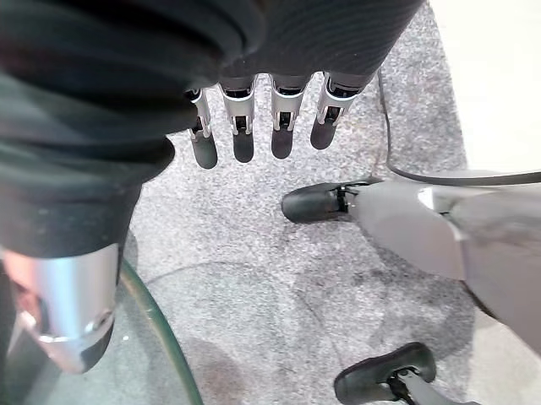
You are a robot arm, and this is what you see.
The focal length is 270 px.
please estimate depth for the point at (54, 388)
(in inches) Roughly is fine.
25
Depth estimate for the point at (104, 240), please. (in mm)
51
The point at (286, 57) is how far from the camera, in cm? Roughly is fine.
7
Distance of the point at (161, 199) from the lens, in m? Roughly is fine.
0.57
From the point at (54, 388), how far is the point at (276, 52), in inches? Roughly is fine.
34
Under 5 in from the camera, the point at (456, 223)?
Nope
